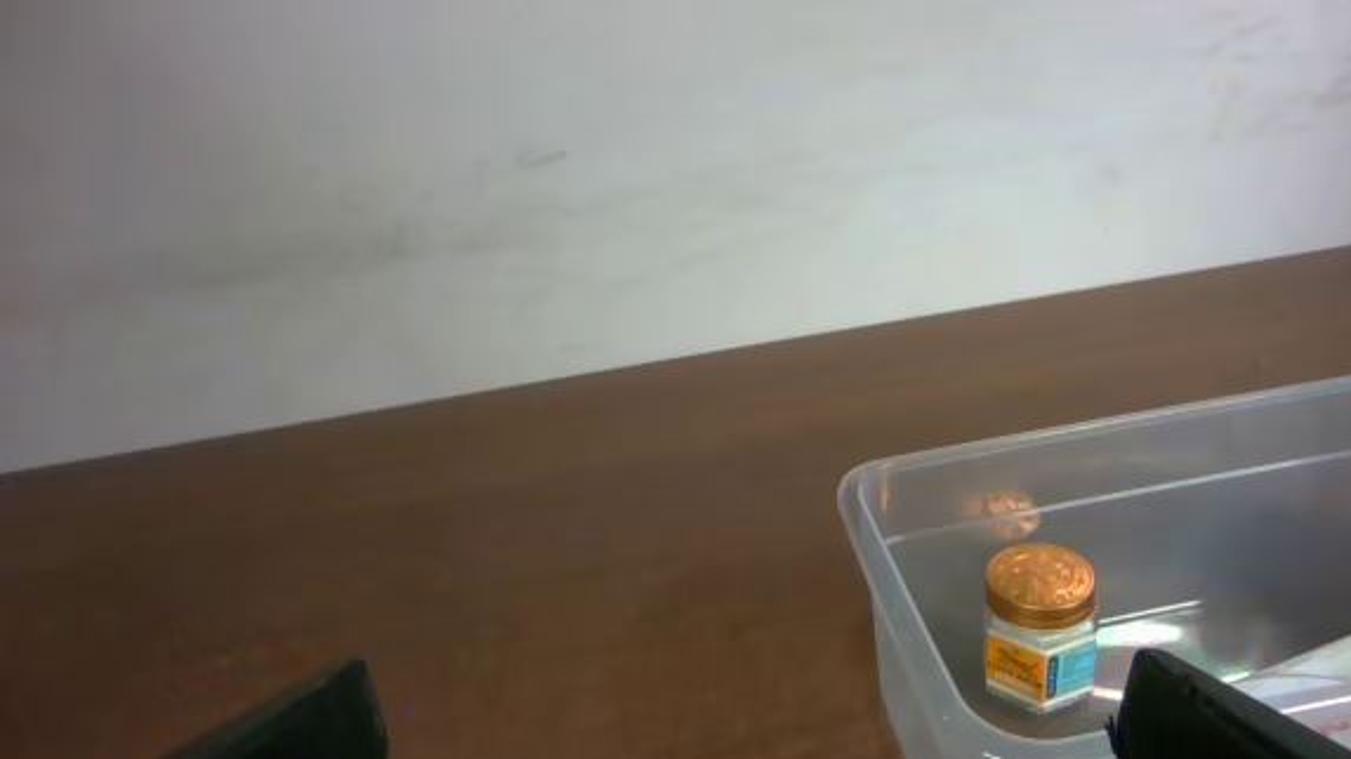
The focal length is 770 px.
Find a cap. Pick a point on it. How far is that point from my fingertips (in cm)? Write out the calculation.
Where the fingertips would meet: at (749, 697), depth ≈ 9.5 cm
Cap: at (1040, 576), depth ≈ 28.2 cm
Forward = object depth − fingertip depth = 28.2 − 9.5 = 18.7 cm
Right of the fingertips ≈ 10.6 cm
Down from the fingertips ≈ 2.2 cm
Straight-line distance = √(forward² + right² + down²) = √(18.7² + 10.6² + 2.2²) = 21.6 cm
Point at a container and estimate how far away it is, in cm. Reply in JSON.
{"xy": [1260, 510], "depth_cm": 31.6}
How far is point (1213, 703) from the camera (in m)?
0.08
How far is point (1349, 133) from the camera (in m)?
0.65
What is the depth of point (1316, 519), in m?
0.32
